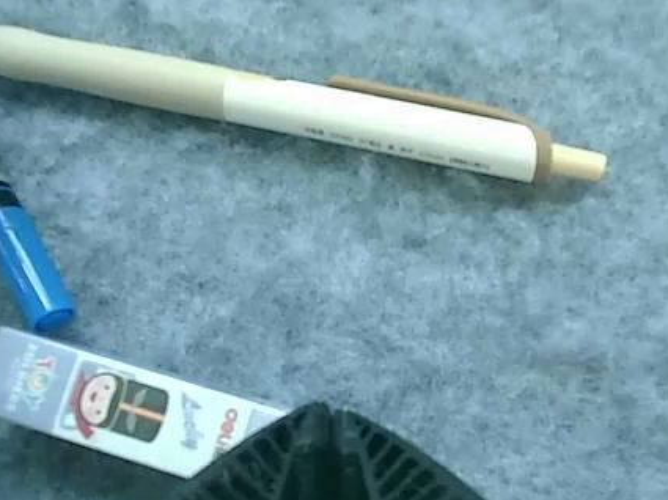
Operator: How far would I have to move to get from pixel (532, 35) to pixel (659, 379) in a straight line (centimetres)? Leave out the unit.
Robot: 8
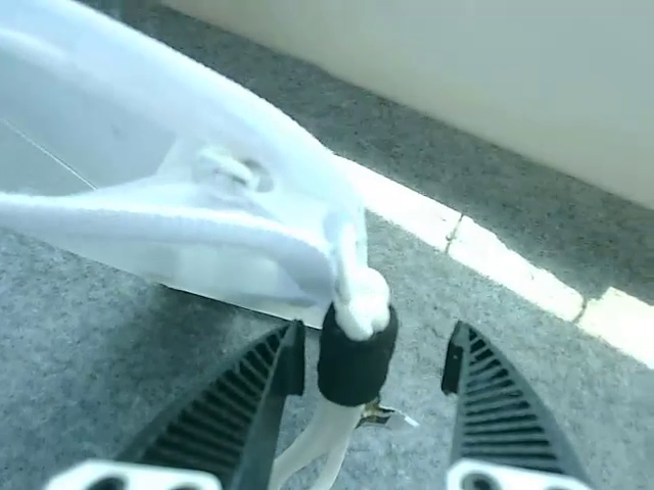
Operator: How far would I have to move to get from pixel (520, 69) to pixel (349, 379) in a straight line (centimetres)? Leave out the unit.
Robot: 32
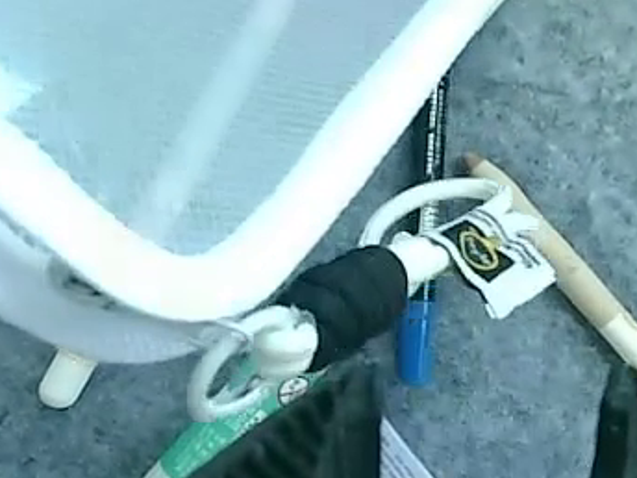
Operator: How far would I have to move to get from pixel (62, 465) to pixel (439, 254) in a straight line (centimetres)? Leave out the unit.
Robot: 13
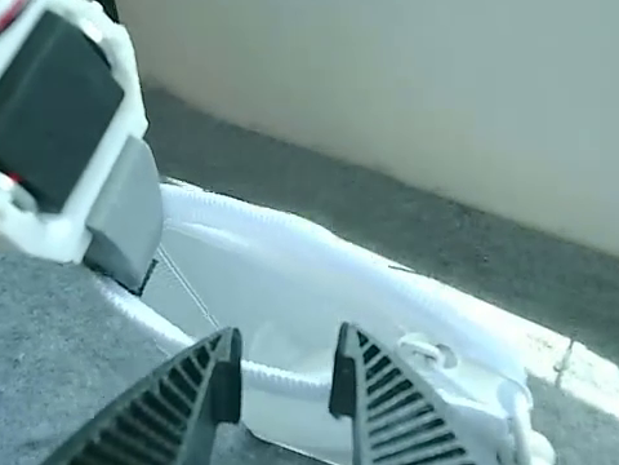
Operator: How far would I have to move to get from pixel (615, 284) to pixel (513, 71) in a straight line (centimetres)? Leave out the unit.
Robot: 17
